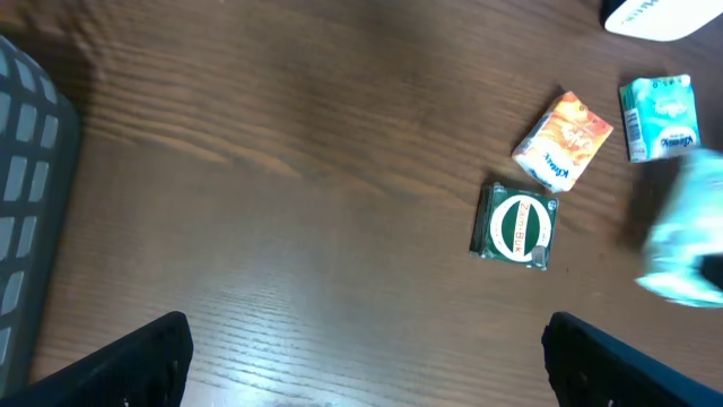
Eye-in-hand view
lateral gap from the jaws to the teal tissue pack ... 10.5 in to the right
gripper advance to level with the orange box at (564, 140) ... 9.4 in
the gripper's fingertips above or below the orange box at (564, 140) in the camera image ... below
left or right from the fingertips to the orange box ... right
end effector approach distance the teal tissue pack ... 10.2 in
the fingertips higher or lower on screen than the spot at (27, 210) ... lower
